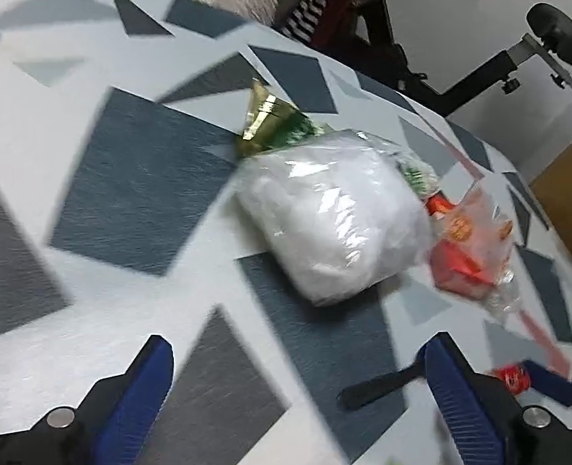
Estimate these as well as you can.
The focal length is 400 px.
Measured from the camera, point x=499, y=367 is 10.7 in away.
Along the camera's viewing axis, point x=77, y=21 is 11.5 in out.
Of the two, point x=186, y=447 and point x=568, y=208, the farther is point x=568, y=208.
